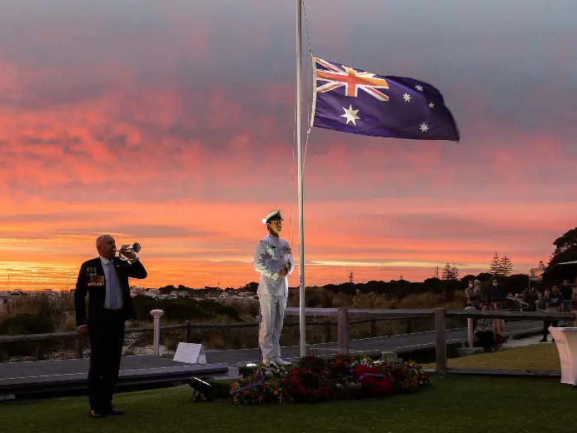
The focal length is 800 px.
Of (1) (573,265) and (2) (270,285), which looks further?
(1) (573,265)

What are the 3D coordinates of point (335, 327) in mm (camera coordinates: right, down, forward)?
(1366, 3261, 23488)

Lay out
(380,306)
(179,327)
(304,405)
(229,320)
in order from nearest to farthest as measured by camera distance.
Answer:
(304,405), (179,327), (229,320), (380,306)

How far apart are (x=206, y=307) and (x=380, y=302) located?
1148 cm

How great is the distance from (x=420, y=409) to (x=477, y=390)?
1.72 m

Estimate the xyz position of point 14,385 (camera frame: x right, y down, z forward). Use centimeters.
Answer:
(-345, 214, 1001)

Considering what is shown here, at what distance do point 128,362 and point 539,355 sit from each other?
8.61 meters

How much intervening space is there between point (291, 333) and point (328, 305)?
1809 cm

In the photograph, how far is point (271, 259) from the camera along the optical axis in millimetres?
11279

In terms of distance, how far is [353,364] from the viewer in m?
9.50

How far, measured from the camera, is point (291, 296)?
44764mm

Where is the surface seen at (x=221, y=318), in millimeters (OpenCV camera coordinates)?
(-2727, 4123, 32261)

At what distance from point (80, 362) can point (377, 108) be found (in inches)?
248

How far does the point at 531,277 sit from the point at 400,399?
59846mm

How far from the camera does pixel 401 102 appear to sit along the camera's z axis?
476 inches

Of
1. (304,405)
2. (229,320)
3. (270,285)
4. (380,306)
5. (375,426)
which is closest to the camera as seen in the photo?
(375,426)

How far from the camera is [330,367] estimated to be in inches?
370

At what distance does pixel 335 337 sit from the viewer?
2382 cm

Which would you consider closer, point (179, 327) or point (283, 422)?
point (283, 422)

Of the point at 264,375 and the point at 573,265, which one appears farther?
the point at 573,265

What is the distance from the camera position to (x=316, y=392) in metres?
8.73

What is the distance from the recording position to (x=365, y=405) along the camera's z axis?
8.56m

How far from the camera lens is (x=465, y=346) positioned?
21.0 metres
